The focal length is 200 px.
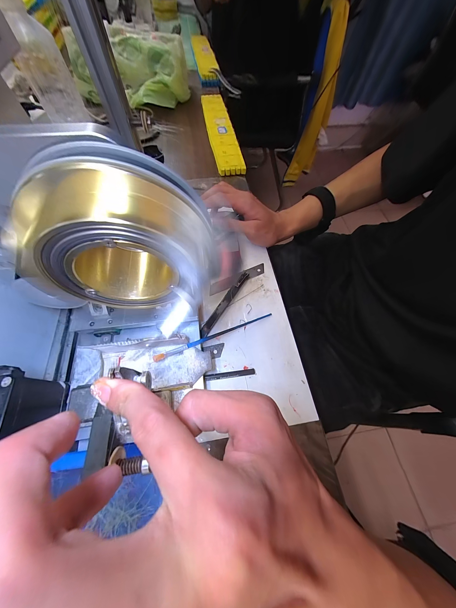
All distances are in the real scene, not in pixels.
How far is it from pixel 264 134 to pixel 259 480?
1.099m

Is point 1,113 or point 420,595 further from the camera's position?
point 1,113

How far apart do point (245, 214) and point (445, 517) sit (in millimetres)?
1220

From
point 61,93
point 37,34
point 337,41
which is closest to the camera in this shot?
point 37,34

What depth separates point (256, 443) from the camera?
0.087 metres

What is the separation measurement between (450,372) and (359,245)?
24.1cm

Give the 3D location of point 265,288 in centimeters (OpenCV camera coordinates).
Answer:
(5.8, -2.3, 31.0)

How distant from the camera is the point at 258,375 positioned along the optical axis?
25.3 cm

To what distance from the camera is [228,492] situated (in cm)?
5.8

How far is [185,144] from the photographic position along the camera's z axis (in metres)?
0.472

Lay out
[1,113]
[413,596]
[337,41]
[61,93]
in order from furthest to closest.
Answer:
1. [337,41]
2. [61,93]
3. [1,113]
4. [413,596]

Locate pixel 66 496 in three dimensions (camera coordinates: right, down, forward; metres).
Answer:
(-0.054, 0.064, 0.068)

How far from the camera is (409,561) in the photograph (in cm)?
10.2

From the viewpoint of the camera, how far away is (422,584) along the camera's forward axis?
93 mm

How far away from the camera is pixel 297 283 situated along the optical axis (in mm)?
416

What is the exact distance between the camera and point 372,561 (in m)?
0.088

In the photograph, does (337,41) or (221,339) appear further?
(337,41)

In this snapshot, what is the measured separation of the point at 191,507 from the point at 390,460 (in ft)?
3.823

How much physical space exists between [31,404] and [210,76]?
809mm

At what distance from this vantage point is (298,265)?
434mm

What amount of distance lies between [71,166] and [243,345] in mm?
232

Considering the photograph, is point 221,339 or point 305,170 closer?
point 221,339

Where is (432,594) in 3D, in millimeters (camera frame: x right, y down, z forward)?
(92, 130, 91)
